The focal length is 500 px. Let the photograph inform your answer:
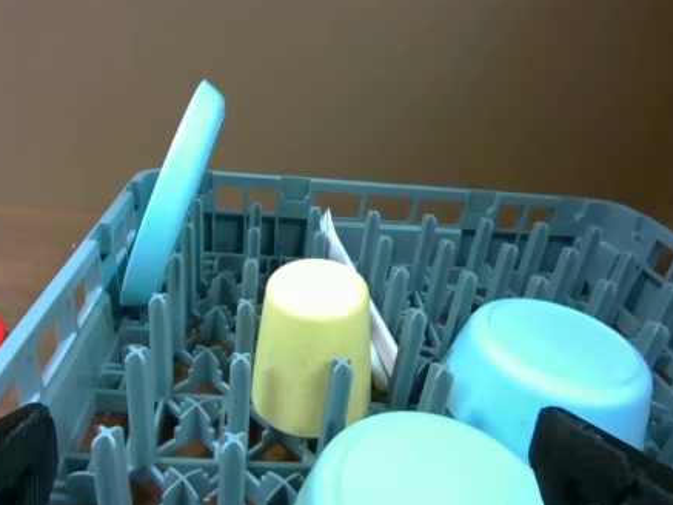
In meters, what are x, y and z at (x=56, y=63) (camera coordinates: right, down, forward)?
(-0.311, -0.210, 0.524)

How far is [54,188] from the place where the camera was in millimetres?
584

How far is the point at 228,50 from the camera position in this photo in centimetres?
53.9

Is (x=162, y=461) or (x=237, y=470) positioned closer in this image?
(x=237, y=470)

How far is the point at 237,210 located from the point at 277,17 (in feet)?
0.716

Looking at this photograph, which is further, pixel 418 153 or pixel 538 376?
pixel 418 153

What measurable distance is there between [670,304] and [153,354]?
0.428 meters

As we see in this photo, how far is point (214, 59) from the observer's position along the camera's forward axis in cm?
54.2

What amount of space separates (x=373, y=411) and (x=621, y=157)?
0.509m

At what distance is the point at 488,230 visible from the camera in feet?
1.667

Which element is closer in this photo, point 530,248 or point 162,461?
point 162,461

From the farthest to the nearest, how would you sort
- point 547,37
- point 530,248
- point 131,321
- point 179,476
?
point 547,37 > point 530,248 > point 131,321 > point 179,476

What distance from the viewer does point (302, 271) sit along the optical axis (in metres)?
0.284

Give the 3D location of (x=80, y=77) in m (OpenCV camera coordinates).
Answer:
(-0.287, -0.196, 0.533)

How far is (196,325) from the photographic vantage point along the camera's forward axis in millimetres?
401

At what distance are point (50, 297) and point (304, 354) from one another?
0.464 ft

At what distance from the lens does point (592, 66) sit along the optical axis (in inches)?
23.40

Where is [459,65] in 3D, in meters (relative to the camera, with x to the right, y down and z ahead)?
(0.139, -0.213, 0.577)

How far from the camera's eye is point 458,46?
567 millimetres

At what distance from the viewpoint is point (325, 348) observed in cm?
26.2

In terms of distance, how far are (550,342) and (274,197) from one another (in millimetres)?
286

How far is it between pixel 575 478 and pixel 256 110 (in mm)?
543

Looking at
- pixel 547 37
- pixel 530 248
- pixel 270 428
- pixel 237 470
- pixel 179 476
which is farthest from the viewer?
pixel 547 37
